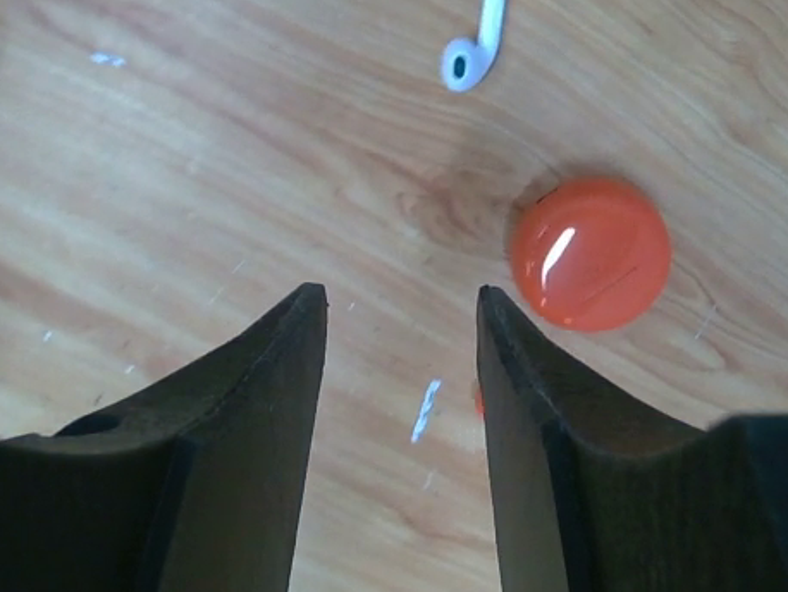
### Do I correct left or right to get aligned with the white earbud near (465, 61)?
Right

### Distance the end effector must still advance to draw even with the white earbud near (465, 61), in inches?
Approximately 3.1 in

